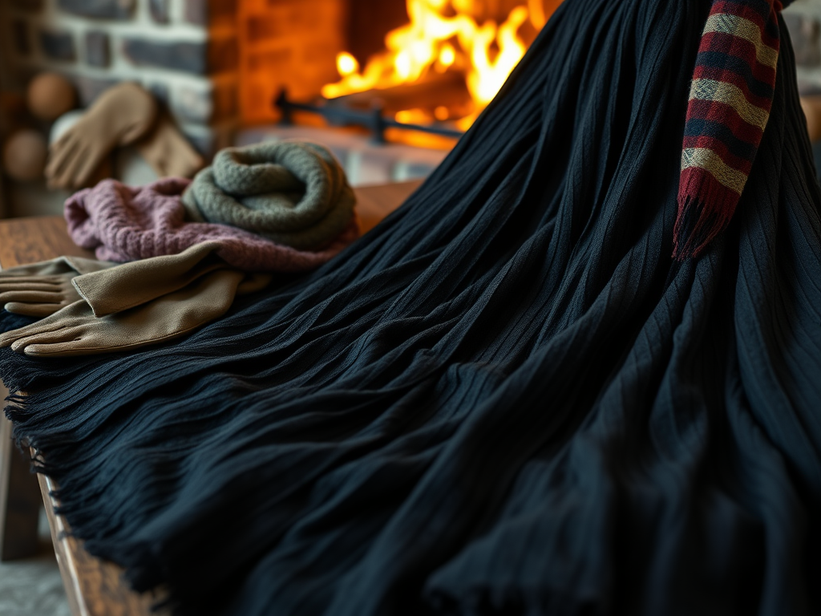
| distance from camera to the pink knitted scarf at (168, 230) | 147.1 cm |
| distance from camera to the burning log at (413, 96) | 255.7 cm |
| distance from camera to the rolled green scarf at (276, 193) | 154.1 cm |
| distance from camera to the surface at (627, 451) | 111.0 cm |
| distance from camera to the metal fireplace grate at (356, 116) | 235.1 cm |
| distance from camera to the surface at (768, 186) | 132.6 cm |
